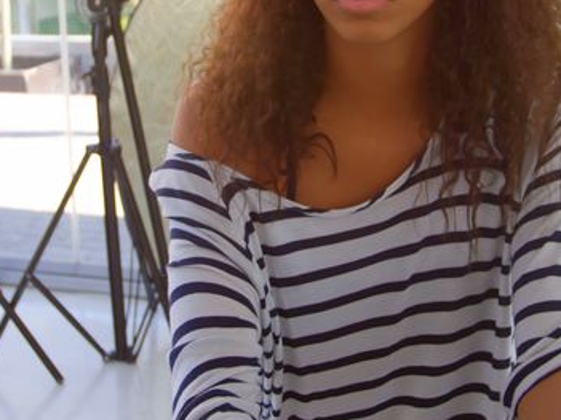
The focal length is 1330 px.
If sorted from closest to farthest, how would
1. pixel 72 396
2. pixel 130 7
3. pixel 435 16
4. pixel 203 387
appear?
pixel 203 387, pixel 435 16, pixel 72 396, pixel 130 7

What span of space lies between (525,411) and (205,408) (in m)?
0.31

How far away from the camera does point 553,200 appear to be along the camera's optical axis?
1.34 metres

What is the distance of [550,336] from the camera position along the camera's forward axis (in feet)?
4.22

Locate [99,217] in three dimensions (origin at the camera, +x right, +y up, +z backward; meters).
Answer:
(-0.57, -0.02, -4.30)

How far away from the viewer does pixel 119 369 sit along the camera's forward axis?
3528 millimetres

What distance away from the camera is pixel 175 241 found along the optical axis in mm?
1299

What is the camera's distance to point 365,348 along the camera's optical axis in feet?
4.57

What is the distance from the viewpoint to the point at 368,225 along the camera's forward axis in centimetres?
135

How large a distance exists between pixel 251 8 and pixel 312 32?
8 cm

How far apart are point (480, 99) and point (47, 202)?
133 inches

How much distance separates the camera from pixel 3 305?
343cm

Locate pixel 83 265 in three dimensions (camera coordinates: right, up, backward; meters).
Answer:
(-0.61, -0.17, -4.19)

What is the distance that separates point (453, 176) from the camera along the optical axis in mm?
1354

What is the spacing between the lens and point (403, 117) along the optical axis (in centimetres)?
140

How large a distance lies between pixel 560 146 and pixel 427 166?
5.5 inches

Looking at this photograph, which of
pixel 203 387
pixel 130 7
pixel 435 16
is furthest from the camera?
pixel 130 7

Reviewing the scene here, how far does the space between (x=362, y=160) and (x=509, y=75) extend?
0.18 m

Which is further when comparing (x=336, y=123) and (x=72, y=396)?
(x=72, y=396)

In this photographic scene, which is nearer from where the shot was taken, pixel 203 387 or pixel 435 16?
pixel 203 387

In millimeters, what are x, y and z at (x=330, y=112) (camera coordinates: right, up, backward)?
(52, 103, -1401)

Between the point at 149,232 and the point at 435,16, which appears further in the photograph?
the point at 149,232

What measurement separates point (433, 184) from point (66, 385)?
2.24m
